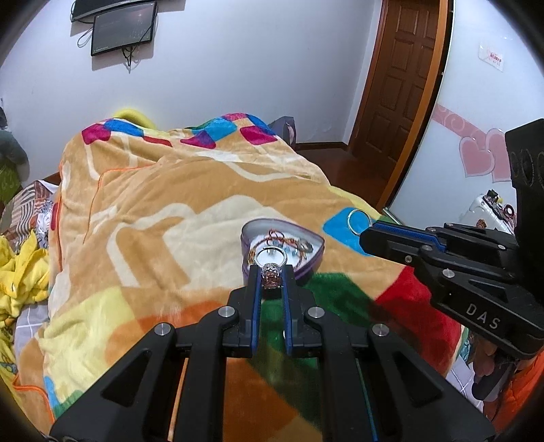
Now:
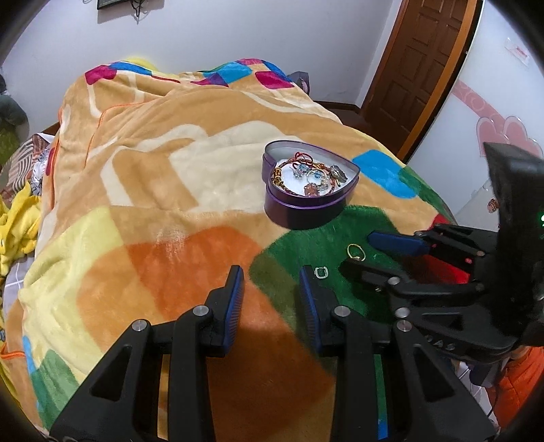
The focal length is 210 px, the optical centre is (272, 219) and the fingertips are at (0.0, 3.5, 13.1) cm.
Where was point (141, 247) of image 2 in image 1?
[149, 319]
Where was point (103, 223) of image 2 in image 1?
[117, 300]
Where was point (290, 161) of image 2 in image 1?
[263, 239]
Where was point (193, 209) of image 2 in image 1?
[186, 286]
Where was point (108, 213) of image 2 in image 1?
[120, 292]
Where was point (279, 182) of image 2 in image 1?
[253, 262]
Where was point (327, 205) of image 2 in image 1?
[294, 278]
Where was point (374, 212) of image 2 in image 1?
[338, 277]
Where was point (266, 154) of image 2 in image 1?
[243, 234]
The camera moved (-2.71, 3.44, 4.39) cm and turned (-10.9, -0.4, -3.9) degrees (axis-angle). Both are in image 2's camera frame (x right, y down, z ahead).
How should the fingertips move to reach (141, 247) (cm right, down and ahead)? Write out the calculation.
Match in image 1: (149, 319)
Lens distortion: too large to triangulate
Depth by eye ~ 12.1 cm
Right of the camera ~ -8.8 cm
Down from the camera ~ 1.9 cm
From the fingertips = (right, down, depth) - fingertips = (-8.8, 1.9, 12.1) - (0.0, 3.5, 13.1) = (-8.8, -1.6, -1.0) cm
Would the fingertips close on that exact spot? no
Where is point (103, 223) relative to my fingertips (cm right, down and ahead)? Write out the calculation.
Match in image 1: (117, 300)
Lens distortion: too large to triangulate
Depth by eye ~ 11.4 cm
Right of the camera ~ -12.2 cm
Down from the camera ~ 0.3 cm
From the fingertips = (right, down, depth) - fingertips = (-12.2, 0.3, 11.4) - (0.0, 3.5, 13.1) = (-12.2, -3.2, -1.7) cm
Would the fingertips close on that exact spot? no
